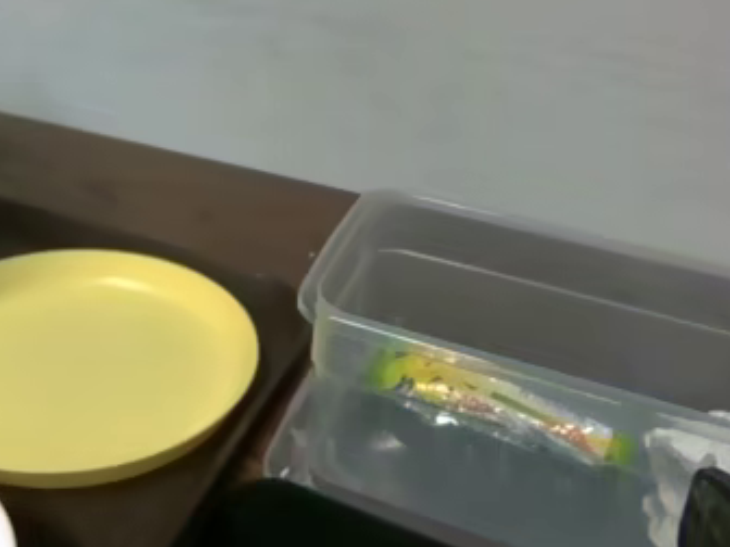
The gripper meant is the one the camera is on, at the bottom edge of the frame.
From the tips of the fingers, how far is it to the yellow plate @ (68,361)?

~310 mm

